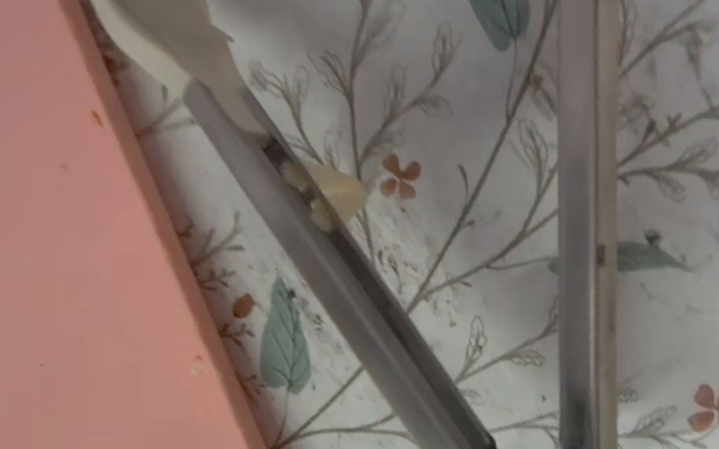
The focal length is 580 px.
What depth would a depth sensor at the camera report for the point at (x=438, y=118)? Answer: 15.7 cm
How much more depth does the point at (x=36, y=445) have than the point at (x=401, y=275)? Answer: 5.7 cm
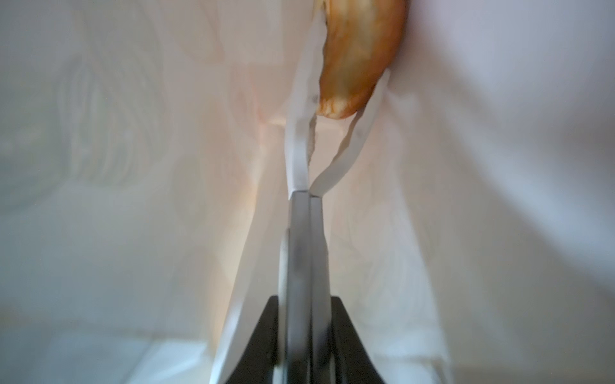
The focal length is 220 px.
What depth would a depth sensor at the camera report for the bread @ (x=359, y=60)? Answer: 12.6 cm
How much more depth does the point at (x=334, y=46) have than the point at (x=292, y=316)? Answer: 5.1 cm
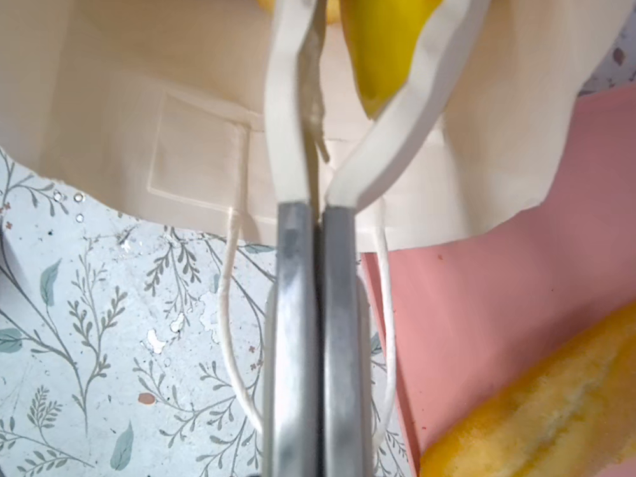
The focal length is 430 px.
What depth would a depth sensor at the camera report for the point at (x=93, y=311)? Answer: 26.9 cm
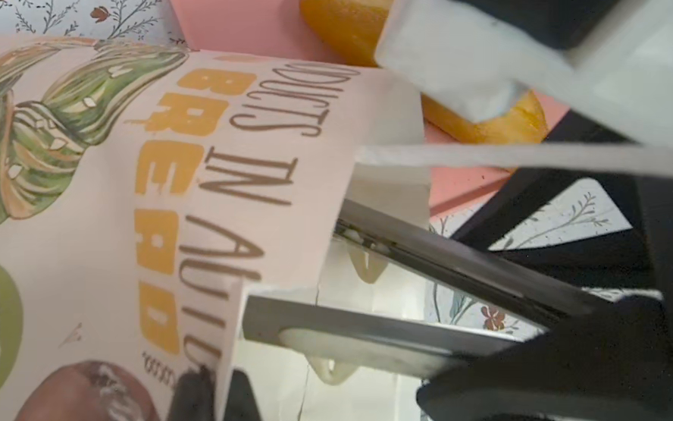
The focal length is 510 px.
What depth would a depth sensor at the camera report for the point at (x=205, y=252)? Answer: 10.9 cm
